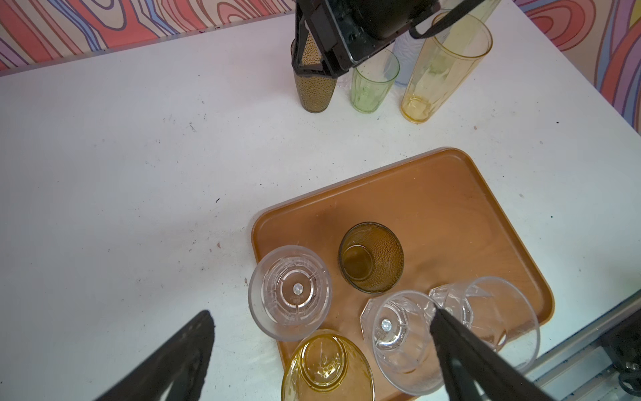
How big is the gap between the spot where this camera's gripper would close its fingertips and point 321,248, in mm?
235

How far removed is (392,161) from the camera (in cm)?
38.9

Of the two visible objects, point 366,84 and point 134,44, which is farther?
point 134,44

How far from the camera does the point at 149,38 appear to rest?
1.526ft

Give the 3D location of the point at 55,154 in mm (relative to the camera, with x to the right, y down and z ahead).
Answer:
(-422, -62, 354)

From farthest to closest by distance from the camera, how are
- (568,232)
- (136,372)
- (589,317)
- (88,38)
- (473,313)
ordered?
(88,38), (568,232), (589,317), (473,313), (136,372)

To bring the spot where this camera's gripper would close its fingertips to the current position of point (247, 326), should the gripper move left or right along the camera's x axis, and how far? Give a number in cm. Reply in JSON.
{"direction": "left", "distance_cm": 9.6}

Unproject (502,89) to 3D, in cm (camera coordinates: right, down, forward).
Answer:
(36.8, -20.5, 45.9)

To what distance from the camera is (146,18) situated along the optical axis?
1.440 ft

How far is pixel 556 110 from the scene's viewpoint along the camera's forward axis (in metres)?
0.450

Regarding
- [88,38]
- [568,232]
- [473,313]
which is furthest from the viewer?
[88,38]

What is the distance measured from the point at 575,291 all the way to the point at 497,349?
192 millimetres

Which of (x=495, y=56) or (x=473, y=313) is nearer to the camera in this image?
(x=473, y=313)

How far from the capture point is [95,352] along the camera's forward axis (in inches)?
10.79

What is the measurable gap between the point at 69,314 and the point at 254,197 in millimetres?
264

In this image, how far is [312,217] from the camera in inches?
13.51

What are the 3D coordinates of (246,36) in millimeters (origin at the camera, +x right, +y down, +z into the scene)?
(-157, -309, 464)

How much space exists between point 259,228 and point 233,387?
18.3 cm

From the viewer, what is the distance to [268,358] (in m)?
0.283

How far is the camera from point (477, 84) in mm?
460

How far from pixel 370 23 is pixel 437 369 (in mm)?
301

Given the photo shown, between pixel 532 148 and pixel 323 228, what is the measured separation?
417mm

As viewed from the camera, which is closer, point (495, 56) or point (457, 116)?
point (457, 116)

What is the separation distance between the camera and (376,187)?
0.366m

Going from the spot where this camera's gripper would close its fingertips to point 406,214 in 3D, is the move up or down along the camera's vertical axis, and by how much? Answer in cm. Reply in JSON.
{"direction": "up", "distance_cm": 2.5}

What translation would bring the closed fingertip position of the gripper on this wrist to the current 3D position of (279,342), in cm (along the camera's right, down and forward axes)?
(-5.4, 12.1, 19.0)

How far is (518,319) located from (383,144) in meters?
0.283
